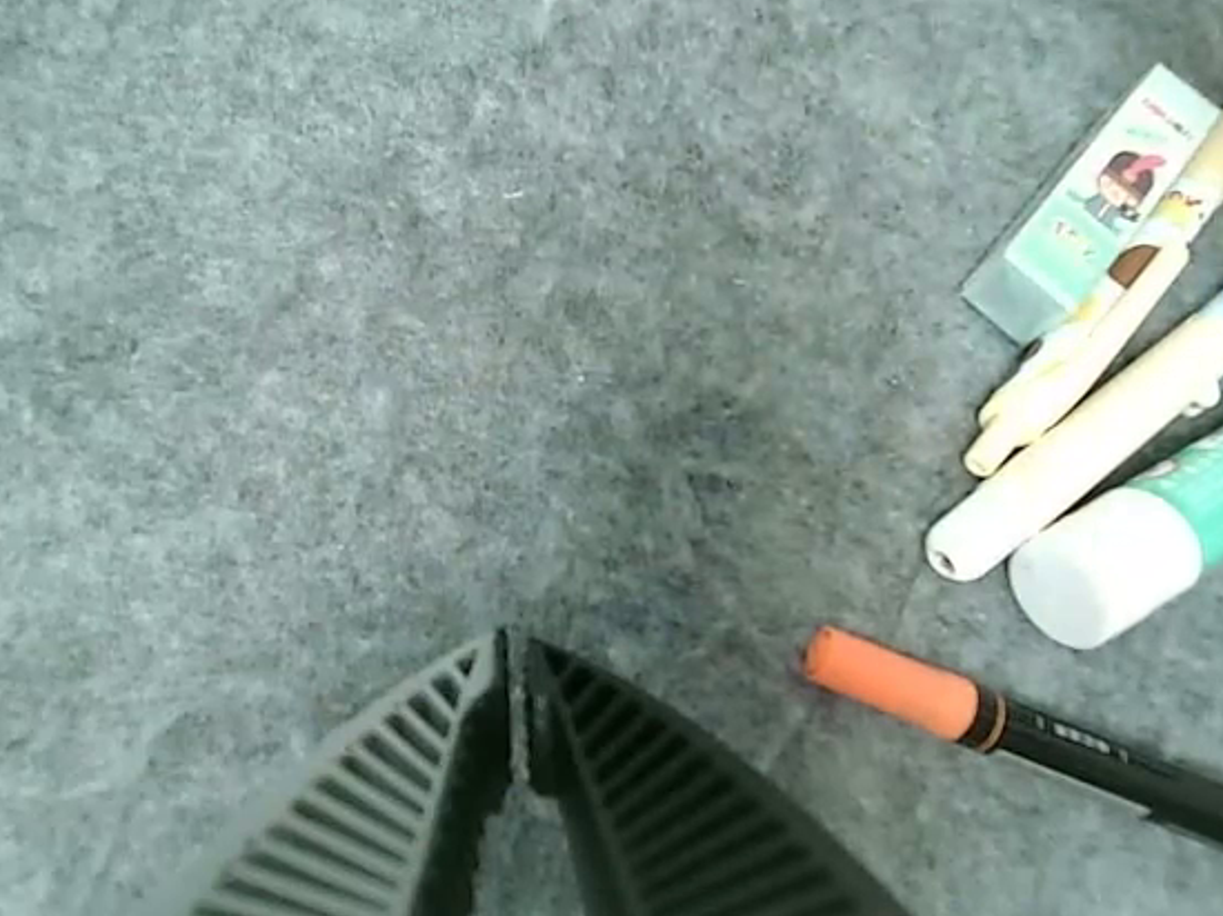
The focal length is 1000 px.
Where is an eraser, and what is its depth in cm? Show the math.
Position in the image: (1095, 198)
Opposite edges: (1059, 177), (1128, 236)
Size in pixels = sqrt((1128 - 1059)**2 + (236 - 177)**2) = 91 px
Physical size ~ 1.6 cm
Distance = focal length * physical size / size in pixels = 1000 * 1.6 / 91 = 17.6 cm
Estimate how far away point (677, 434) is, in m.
0.167
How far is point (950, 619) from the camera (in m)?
0.170
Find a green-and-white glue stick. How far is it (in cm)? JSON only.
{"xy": [1184, 543], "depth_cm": 16.1}
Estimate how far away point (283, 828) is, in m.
0.091
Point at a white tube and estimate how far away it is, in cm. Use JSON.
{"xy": [1061, 476], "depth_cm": 16.8}
